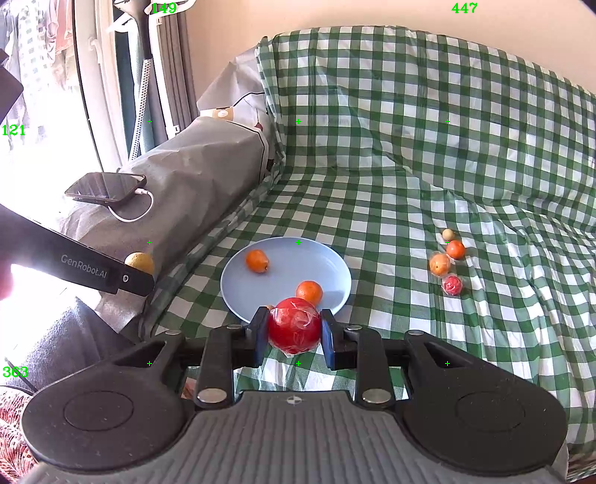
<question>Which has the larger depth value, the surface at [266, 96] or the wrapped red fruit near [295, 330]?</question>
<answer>The surface at [266, 96]</answer>
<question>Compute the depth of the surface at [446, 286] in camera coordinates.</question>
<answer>About 40.1 centimetres</answer>
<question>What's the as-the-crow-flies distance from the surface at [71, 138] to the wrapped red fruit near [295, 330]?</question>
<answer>About 113.2 centimetres</answer>
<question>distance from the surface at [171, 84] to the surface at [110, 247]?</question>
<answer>About 72.1 centimetres</answer>
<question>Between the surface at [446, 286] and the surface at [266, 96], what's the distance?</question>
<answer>About 61.8 centimetres</answer>
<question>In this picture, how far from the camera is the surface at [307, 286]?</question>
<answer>About 38.3 centimetres</answer>
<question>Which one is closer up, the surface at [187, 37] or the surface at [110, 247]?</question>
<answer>The surface at [110, 247]</answer>
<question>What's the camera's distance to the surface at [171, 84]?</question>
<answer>About 74.6 centimetres</answer>
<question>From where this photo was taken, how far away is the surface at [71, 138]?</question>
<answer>About 71.7 centimetres</answer>
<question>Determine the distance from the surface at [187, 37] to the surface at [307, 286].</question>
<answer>About 100.0 centimetres</answer>
